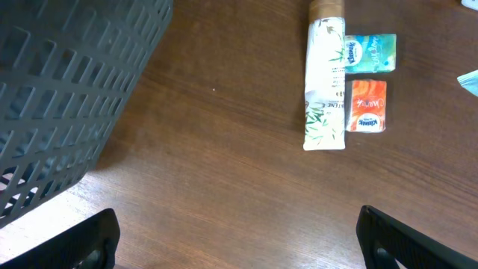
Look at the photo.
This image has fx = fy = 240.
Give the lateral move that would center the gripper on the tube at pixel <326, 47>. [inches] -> 4.6 in to the right.
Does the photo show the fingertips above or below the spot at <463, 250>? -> Above.
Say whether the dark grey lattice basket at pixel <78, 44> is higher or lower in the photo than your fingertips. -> Higher.
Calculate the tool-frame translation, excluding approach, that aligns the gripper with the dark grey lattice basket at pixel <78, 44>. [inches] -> 5.2 in to the left and 2.1 in up.
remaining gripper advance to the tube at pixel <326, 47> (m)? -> 0.276 m.
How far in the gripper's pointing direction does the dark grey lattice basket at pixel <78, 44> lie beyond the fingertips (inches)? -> 5.5 in.
